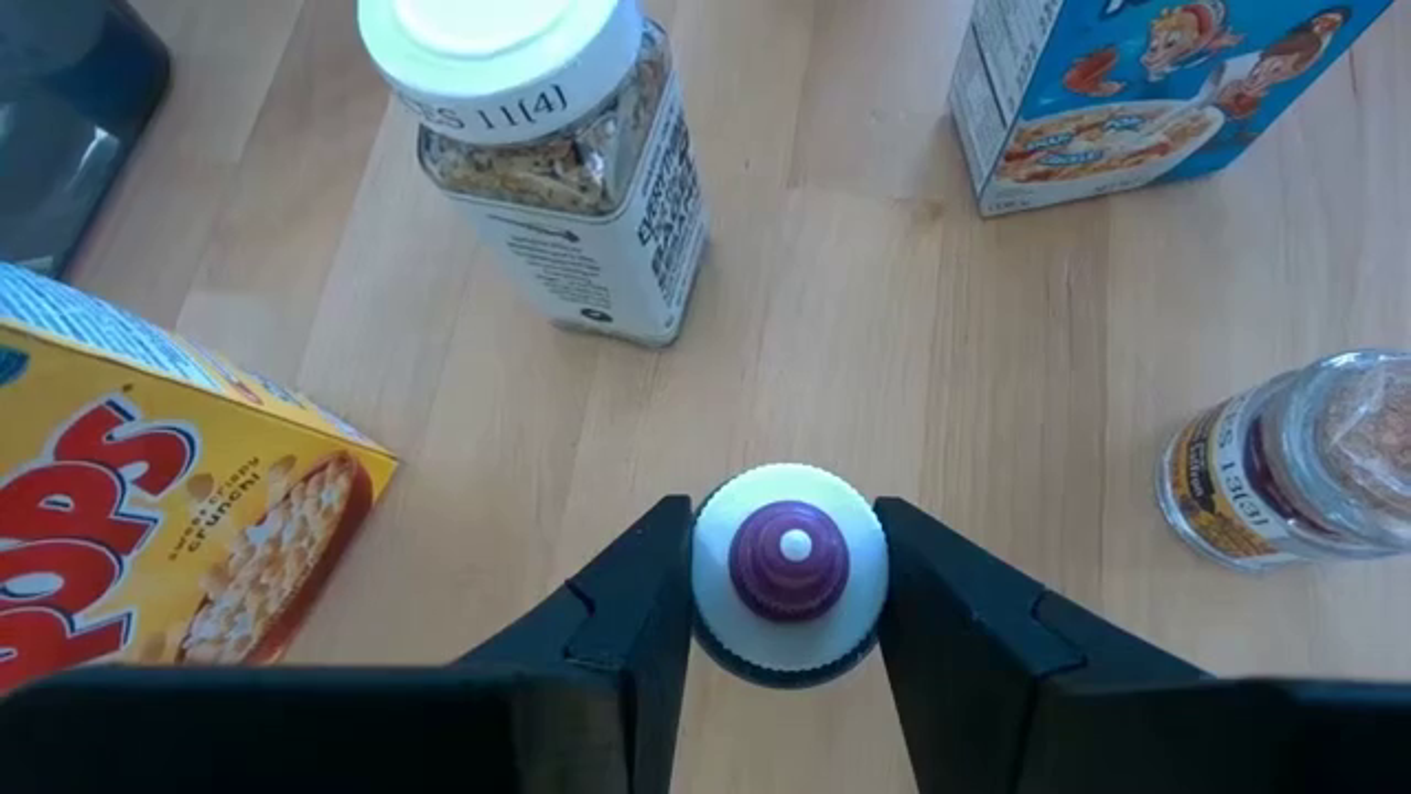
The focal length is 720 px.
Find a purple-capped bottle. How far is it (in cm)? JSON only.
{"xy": [788, 592], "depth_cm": 9.0}
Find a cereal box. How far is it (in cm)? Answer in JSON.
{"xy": [155, 519], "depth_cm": 13.9}
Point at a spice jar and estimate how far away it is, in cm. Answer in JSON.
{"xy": [552, 155], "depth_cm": 12.5}
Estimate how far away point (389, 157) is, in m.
0.240
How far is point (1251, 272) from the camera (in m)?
0.199
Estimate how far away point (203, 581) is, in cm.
15.7
